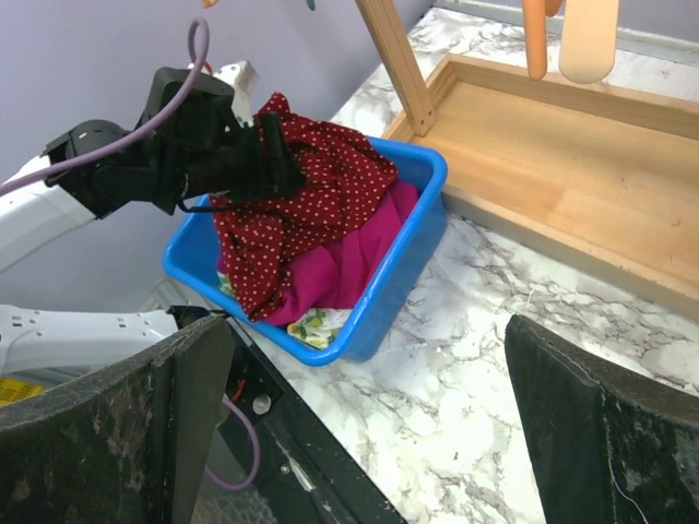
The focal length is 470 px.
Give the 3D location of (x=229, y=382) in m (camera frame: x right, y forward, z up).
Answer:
(-0.179, 0.728, -0.183)

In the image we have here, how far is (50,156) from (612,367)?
49.2 cm

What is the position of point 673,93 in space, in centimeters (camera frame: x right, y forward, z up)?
(44.6, 61.8, 23.3)

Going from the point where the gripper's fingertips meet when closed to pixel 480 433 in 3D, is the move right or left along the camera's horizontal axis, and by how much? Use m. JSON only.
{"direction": "right", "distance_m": 0.148}

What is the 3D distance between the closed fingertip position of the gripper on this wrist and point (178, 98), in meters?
0.362

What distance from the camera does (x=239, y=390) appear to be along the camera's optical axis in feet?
2.380

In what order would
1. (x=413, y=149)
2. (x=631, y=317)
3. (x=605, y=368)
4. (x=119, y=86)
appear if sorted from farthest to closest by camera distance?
1. (x=119, y=86)
2. (x=413, y=149)
3. (x=631, y=317)
4. (x=605, y=368)

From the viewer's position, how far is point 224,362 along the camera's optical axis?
5.67 inches

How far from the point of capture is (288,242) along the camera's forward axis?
0.603 metres

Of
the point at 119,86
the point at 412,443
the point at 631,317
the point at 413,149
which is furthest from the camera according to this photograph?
the point at 119,86

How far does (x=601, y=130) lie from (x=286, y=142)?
1.417 feet

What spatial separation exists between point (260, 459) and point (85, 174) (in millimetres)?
434

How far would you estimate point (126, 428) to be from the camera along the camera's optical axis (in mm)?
92

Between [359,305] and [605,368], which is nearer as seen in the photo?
[605,368]

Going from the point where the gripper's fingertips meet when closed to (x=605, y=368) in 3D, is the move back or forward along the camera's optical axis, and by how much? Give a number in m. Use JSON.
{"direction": "back", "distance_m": 0.055}

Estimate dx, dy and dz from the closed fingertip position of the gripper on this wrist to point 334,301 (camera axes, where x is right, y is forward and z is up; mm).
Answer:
(-23, 450, -30)

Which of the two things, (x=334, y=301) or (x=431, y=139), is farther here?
(x=431, y=139)

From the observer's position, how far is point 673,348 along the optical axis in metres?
0.484

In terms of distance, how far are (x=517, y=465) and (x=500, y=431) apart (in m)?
0.040

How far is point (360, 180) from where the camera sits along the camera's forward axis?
0.624 meters

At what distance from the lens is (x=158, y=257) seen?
0.912 m

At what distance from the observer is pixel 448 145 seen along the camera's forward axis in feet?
2.469

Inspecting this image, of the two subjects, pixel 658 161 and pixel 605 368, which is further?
pixel 658 161

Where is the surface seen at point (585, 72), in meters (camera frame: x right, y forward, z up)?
(0.118, 0.228, 0.095)

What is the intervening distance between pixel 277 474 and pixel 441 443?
0.762 feet

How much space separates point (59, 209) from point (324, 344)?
1.014ft

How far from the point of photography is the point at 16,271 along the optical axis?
0.773 m
